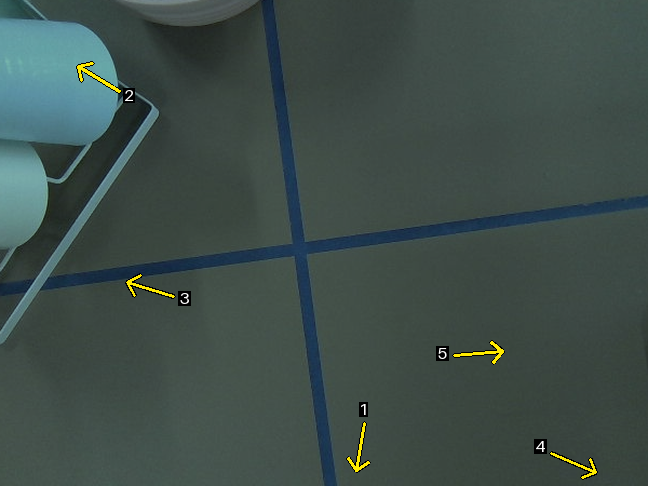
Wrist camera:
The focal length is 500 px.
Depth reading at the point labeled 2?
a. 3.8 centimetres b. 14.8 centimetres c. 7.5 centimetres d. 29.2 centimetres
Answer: d
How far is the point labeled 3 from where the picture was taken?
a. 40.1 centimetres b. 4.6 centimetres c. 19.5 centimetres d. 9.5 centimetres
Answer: a
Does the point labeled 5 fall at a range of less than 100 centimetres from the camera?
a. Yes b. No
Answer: a
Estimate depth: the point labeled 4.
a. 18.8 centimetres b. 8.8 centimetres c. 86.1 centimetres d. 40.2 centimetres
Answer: d
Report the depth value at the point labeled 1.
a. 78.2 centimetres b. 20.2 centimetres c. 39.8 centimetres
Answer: c
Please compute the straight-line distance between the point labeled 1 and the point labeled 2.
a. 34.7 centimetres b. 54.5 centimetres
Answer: a
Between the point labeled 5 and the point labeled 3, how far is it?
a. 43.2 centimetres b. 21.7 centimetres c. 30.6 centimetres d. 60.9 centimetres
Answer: c
